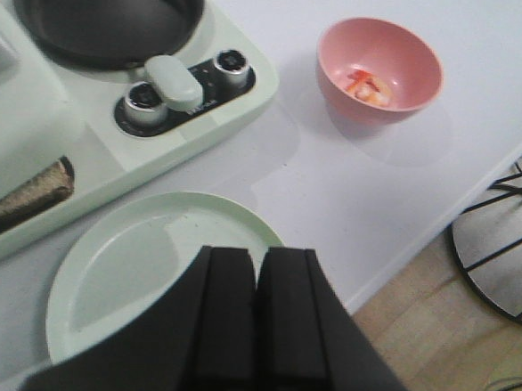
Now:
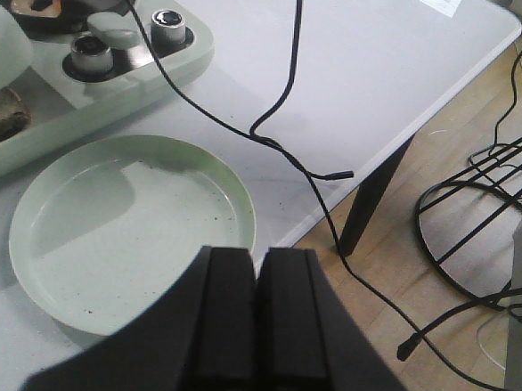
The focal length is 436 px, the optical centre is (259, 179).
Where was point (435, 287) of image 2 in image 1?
[459, 295]
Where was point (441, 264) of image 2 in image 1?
[469, 273]
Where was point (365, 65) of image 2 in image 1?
[436, 105]
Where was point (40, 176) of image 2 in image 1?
[83, 239]
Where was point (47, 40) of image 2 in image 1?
[99, 78]
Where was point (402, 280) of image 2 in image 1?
[426, 284]
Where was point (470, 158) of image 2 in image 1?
[516, 161]
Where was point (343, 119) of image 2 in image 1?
[405, 175]
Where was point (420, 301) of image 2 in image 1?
[442, 308]
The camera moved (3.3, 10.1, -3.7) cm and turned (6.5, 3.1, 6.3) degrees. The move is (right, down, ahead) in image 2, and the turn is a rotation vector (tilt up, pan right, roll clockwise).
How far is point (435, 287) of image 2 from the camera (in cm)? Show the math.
Match in image 1: (459, 295)
Lens distortion: small
With the camera's turn undone = (459, 295) rotated by (-6.5, -3.1, -6.3) degrees = (452, 324)
Shift in y = 324 - 287 = 37 px
Pixels from centre = 324 - 179 = 145 px
Depth = (focal length × move down - pixels from centre × move ahead) / shift = (436 × 10.1 - 145 × (-3.7)) / 37 = (4403.6 - (-536.5)) / 37 = 4940.1 / 37 = 133.5 cm
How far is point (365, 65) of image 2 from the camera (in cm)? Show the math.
Match in image 1: (436, 105)
Lens distortion: small
With the camera's turn undone = (436, 105) rotated by (-6.5, -3.1, -6.3) degrees = (401, 139)
Shift in y = 139 - 65 = 74 px
Pixels from centre = 139 - 179 = -40 px
Depth = (focal length × move down - pixels from centre × move ahead) / shift = (436 × 10.1 - (-40) × (-3.7)) / 74 = (4403.6 - 148) / 74 = 4255.6 / 74 = 57.5 cm
